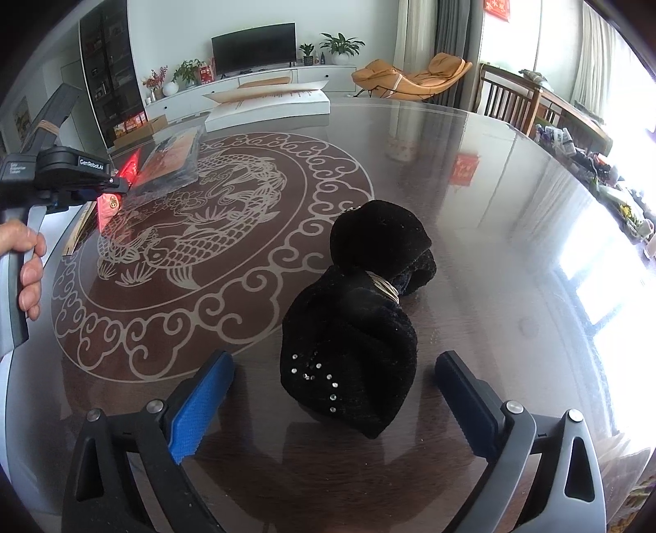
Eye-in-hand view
Please verify whether the lens is less than 2.2 in from point (x=317, y=292).
no
Find the distance between point (x=384, y=484) and the camera.
3.2 in
What is the distance between the camera and point (x=327, y=372)?
3.1 in
distance from camera to point (x=135, y=306)?
5.3 in
